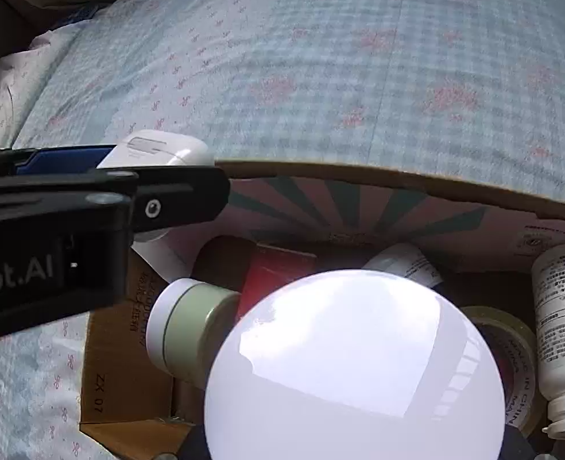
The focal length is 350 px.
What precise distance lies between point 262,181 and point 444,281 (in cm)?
13.6

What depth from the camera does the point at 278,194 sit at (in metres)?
0.20

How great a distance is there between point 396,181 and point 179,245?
0.542 feet

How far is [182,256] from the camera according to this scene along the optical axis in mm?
262

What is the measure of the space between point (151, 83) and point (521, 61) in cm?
43.7

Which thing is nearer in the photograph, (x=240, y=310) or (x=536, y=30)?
(x=240, y=310)

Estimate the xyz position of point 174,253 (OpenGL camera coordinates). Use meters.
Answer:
(-0.081, -0.015, -0.253)

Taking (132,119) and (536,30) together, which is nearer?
(536,30)

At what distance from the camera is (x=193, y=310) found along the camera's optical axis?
0.666ft

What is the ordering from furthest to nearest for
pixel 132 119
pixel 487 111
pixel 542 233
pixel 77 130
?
1. pixel 77 130
2. pixel 132 119
3. pixel 487 111
4. pixel 542 233

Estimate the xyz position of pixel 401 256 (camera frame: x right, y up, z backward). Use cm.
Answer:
(6.8, -1.4, -19.4)

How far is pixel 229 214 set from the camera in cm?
23.8

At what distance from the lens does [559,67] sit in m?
0.26

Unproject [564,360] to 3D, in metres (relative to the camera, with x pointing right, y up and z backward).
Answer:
(0.131, -0.056, -0.117)

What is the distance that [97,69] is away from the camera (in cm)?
51.7

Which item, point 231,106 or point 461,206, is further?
point 231,106

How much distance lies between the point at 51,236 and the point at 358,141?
265 millimetres

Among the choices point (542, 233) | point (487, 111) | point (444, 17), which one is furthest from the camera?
point (444, 17)

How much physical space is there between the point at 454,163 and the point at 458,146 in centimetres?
1.8

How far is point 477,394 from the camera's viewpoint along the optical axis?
60 millimetres

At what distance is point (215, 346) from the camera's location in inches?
7.93

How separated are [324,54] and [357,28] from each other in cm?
5.7

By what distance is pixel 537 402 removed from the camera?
14.1 cm
